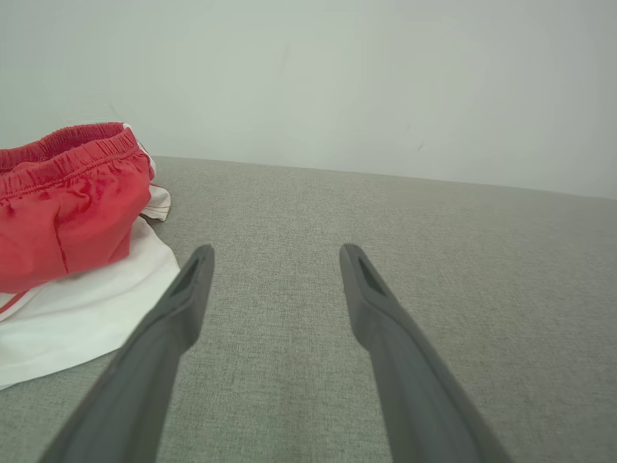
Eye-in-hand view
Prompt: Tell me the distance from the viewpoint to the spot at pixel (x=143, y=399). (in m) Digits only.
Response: 0.057

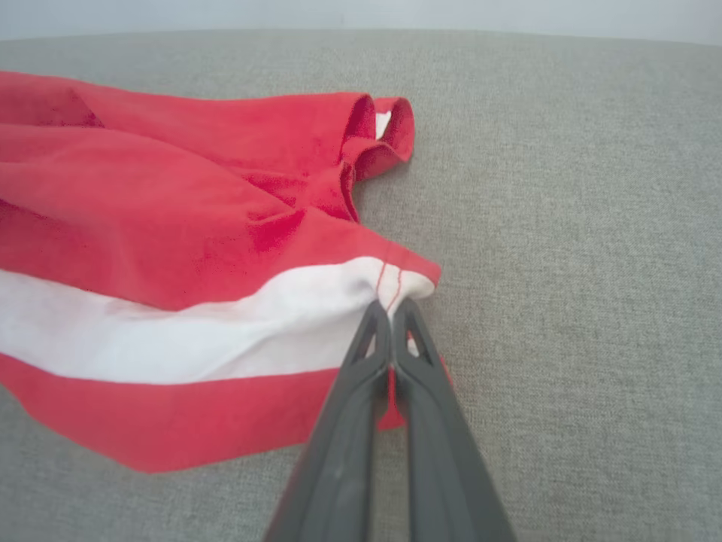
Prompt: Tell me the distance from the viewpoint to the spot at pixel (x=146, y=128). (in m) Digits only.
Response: 0.204

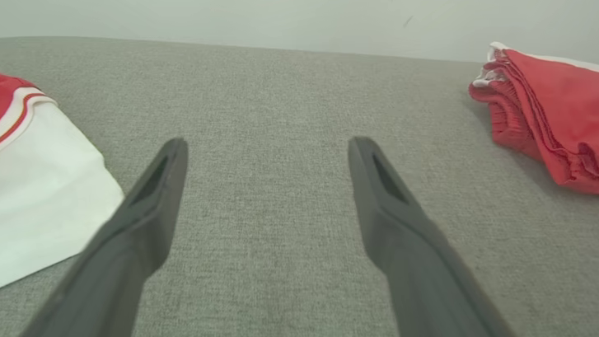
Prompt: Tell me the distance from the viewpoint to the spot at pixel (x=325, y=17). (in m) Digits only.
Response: 0.634

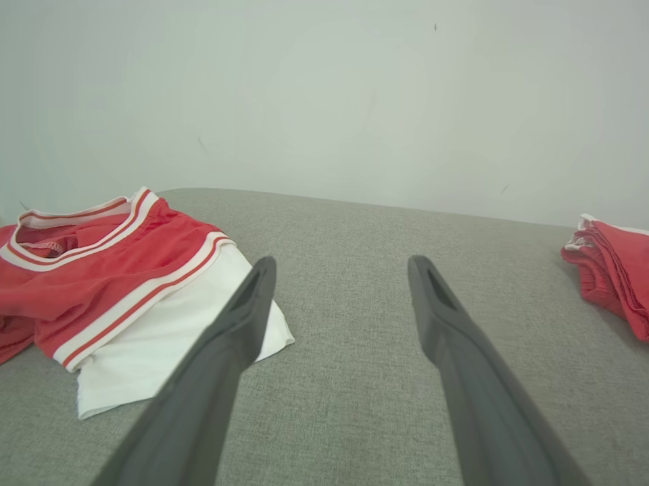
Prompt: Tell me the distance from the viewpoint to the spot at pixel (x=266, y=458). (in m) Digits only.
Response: 0.180

